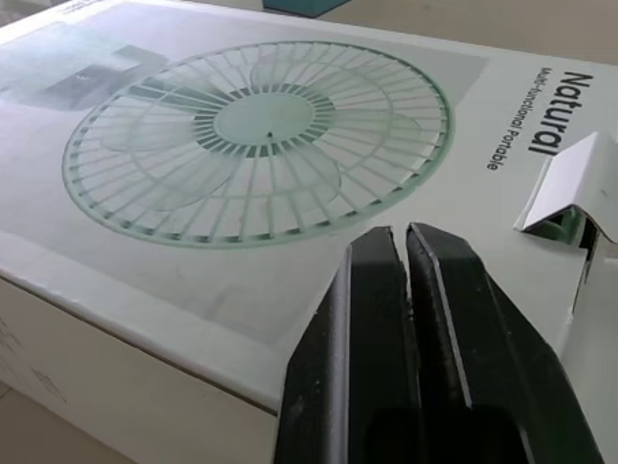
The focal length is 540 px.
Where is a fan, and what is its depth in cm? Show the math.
Position in the image: (280, 142)
Edge pixels: (65, 174), (450, 115)
Apparent size = sqrt((450 - 65)**2 + (174 - 115)**2) = 389 px
Actual size ~ 10.4 cm
Distance from the camera = focal length * actual size / apparent size = 540 * 10.4 / 389 = 14.4 cm
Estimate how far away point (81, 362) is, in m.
0.121
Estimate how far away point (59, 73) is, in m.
0.185
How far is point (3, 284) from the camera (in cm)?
11.3
